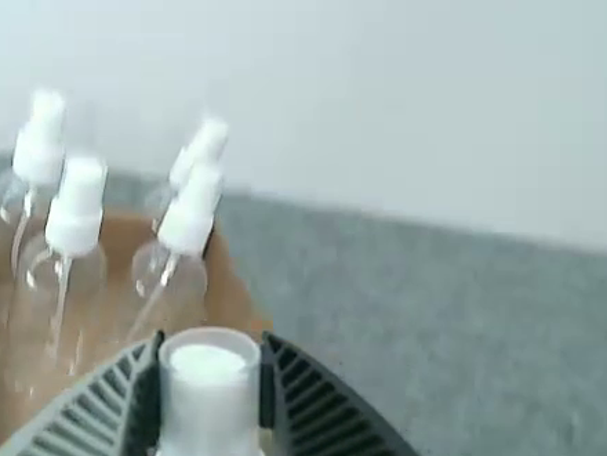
| the point at (37,89) camera range | 453 mm |
| farther of the point at (215,245) and the point at (420,312) | the point at (420,312) |
| the point at (438,98) range from camera | 565 mm |
| range offset the point at (509,109) behind the point at (308,62) | 91 mm |
| camera depth of the point at (195,198) | 297 mm |
